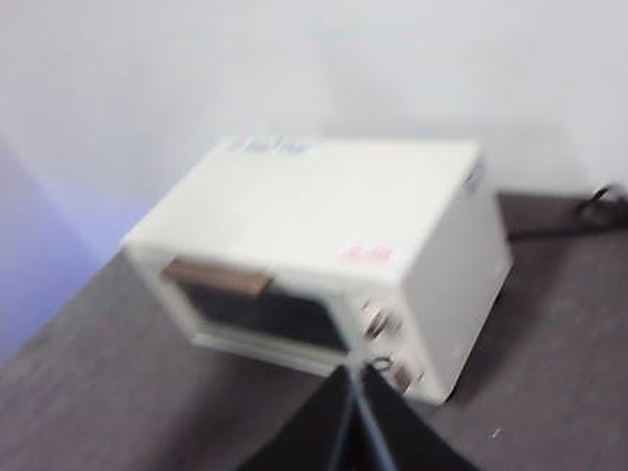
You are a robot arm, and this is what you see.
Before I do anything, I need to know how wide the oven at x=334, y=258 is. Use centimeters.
Approximately 27 centimeters.
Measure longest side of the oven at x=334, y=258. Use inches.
Approximately 16 inches.
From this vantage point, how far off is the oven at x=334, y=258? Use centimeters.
Approximately 58 centimeters.
